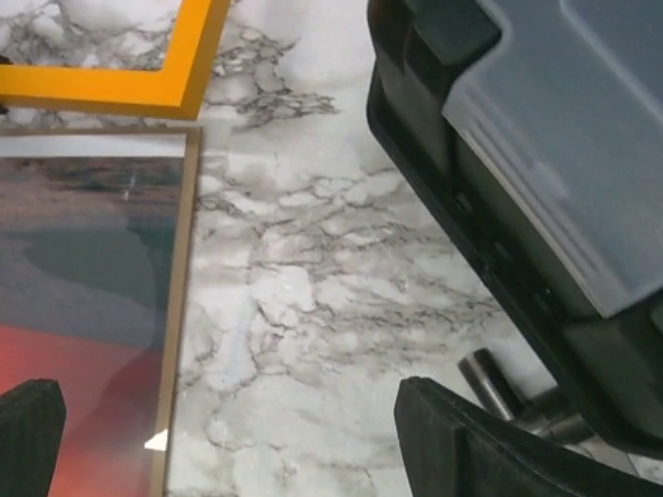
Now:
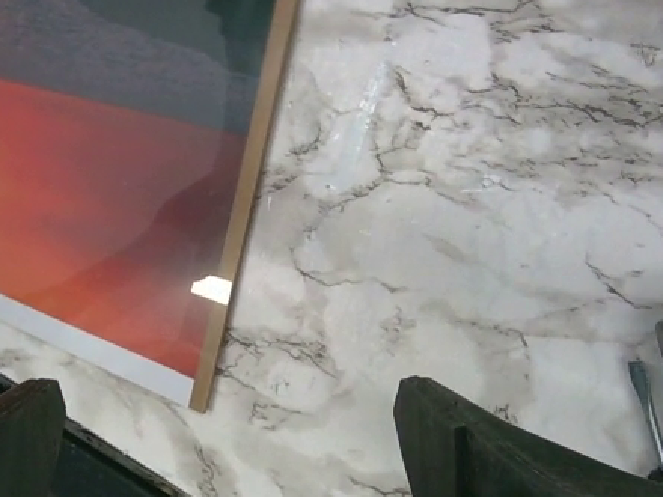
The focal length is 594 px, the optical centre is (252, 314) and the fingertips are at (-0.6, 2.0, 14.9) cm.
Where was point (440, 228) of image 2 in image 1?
[301, 402]
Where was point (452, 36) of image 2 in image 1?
[287, 279]
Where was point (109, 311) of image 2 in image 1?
[71, 488]
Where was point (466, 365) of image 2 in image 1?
out of view
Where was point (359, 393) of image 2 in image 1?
out of view
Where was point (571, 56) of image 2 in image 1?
[358, 288]
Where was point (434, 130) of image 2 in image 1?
[286, 338]
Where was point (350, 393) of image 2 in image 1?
out of view
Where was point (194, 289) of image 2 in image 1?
[136, 457]
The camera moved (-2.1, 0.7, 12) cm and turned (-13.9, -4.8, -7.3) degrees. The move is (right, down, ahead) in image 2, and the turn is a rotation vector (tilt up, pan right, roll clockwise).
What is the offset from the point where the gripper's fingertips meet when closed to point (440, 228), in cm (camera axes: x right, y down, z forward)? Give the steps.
Same point in image 1: (301, 402)
Lens distortion: small
With the camera's turn undone = (301, 402) rotated by (13.9, 4.8, 7.3) degrees = (349, 266)
Shift in x = 349 - 440 = -91 px
Pixels from centre = 349 - 252 = 97 px
Depth = (focal length * move right - pixels from centre * move ahead) / shift = (594 * (-2.1) - 97 * 12) / (-91) = (-1247.4 - 1164) / (-91) = -2411.4 / (-91) = 26.5 cm
Right of the camera = (x - centre x) * depth / focal length = (440 - 252) * 26.5 / 594 = 8.4 cm
Down from the camera = (y - centre y) * depth / focal length = (228 - 314) * 26.5 / 594 = -3.8 cm
From the fingertips = (right, down, depth) - fingertips = (8.4, -3.8, 26.5) - (-0.6, 2.0, 14.9) = (9.0, -5.8, 11.6) cm
Between the fingers? no
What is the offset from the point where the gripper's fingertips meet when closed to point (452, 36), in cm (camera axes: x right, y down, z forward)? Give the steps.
Same point in image 1: (287, 279)
Lens distortion: small
With the camera's turn undone = (287, 279) rotated by (13.9, 4.8, 7.3) degrees = (354, 137)
Shift in y = 137 - 36 = 101 px
Pixels from centre = 137 - 314 = -177 px
Depth = (focal length * move down - pixels from centre * move ahead) / shift = (594 * 0.7 - (-177) * 12) / 101 = (415.8 - (-2124)) / 101 = 2539.8 / 101 = 25.1 cm
Right of the camera: about 8.6 cm
Down from the camera: about -11.9 cm
From the fingertips = (right, down, depth) - fingertips = (8.6, -11.9, 25.1) - (-0.6, 2.0, 14.9) = (9.2, -13.9, 10.2) cm
Between the fingers? no
